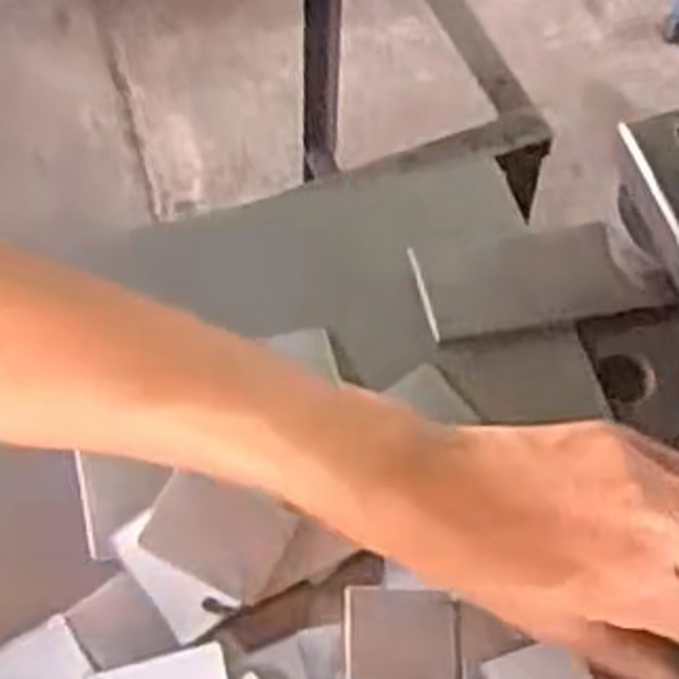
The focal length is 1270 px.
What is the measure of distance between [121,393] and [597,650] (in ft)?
0.559

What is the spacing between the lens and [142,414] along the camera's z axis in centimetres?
37.1

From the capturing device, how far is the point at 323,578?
17.35 inches

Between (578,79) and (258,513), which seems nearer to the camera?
(258,513)

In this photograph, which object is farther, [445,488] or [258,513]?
[258,513]

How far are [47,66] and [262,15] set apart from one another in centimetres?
27.9

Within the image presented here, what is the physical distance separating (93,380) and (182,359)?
2.7 cm

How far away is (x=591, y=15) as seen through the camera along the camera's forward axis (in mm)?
1625

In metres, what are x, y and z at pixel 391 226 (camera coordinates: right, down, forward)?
(0.021, -0.045, 0.516)

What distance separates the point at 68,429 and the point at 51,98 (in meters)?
1.249

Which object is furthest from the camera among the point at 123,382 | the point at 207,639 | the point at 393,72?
the point at 393,72

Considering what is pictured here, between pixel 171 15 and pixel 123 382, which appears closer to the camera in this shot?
pixel 123 382

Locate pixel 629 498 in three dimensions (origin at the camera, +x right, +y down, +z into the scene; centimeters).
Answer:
(8.4, 4.6, 38.1)

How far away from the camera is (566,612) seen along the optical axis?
38.5cm

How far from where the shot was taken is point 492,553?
0.385 metres

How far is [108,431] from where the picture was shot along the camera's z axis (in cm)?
37.2

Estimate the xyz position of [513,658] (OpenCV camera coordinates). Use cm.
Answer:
(5.6, 10.4, 42.5)

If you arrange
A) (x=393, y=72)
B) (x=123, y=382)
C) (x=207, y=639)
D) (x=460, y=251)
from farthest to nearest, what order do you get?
(x=393, y=72), (x=460, y=251), (x=207, y=639), (x=123, y=382)

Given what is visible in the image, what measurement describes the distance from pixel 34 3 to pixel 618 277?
1257 mm

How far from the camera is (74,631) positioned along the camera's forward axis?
42.6 centimetres

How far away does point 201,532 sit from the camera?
1.466 feet

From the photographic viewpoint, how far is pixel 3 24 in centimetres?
157.4

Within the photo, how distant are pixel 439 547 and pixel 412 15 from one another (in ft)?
4.166
